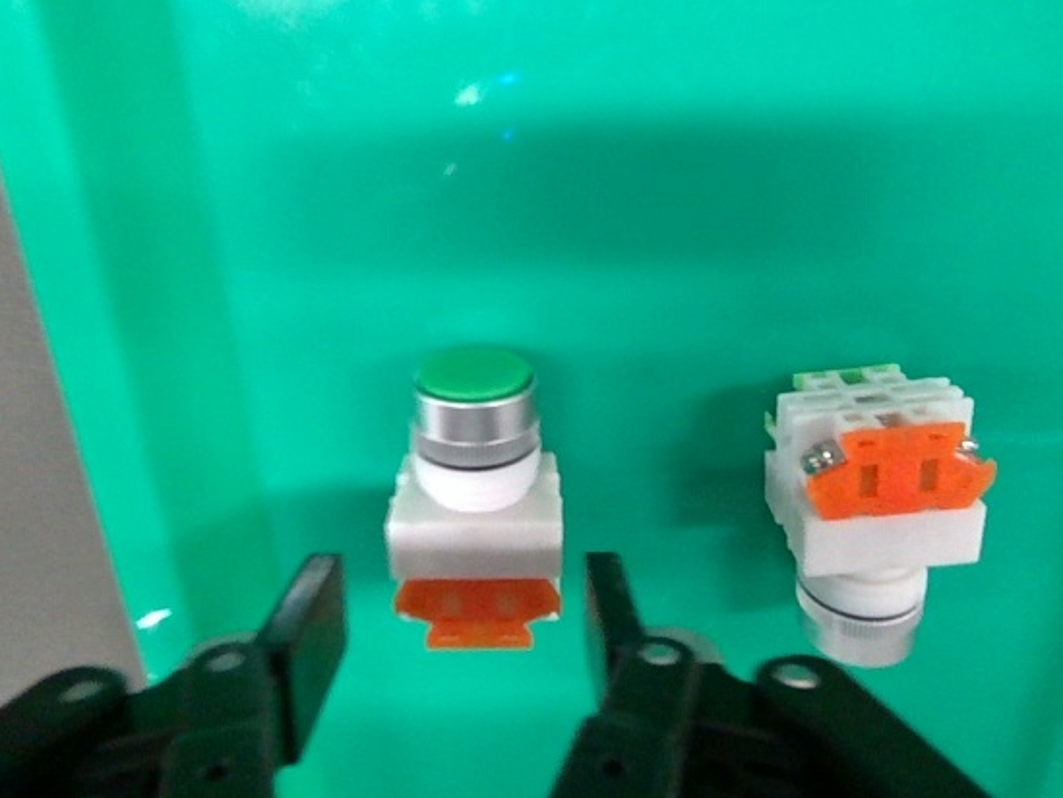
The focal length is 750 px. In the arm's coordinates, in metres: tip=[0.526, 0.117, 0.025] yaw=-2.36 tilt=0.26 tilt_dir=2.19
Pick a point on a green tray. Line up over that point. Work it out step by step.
Green tray: at (692, 138)
Spot straight below the gripper: (465, 614)
Gap right in the picture ≈ 0.048 m
Gap up in the picture ≈ 0.101 m
Picture right, in the arm's axes = (cos(yaw), sin(yaw)) = (cos(-2.36), sin(-2.36)) = (-0.710, -0.704)
Picture up, in the arm's axes = (-sin(yaw), cos(yaw)) = (0.704, -0.710)
Move = gap right × picture right + gap up × picture up = 0.048 × (-0.710, -0.704) + 0.101 × (0.704, -0.710) = (0.037, -0.106) m
Goal = tip + move = (0.526, 0.117) + (0.037, -0.106) = (0.563, 0.011) m
Distance to move = √(0.037² + (-0.106)²) = 0.112 m
Lined up already (within 0.02 m)? 0.112 ≥ 0.02, so no
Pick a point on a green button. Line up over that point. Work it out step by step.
Green button: at (473, 372)
Spot straight below the gripper: (465, 614)
Gap right in the picture ≈ 0.001 m
Gap up in the picture ≈ 0.052 m
Picture right, in the arm's axes = (cos(yaw), sin(yaw)) = (cos(-2.36), sin(-2.36)) = (-0.710, -0.704)
Picture up, in the arm's axes = (-sin(yaw), cos(yaw)) = (0.704, -0.710)
Move = gap right × picture right + gap up × picture up = 0.001 × (-0.710, -0.704) + 0.052 × (0.704, -0.710) = (0.036, -0.038) m
Goal = tip + move = (0.526, 0.117) + (0.036, -0.038) = (0.562, 0.079) m
Distance to move = √(0.036² + (-0.038)²) = 0.052 m
Lined up already (within 0.02 m)? 0.052 ≥ 0.02, so no
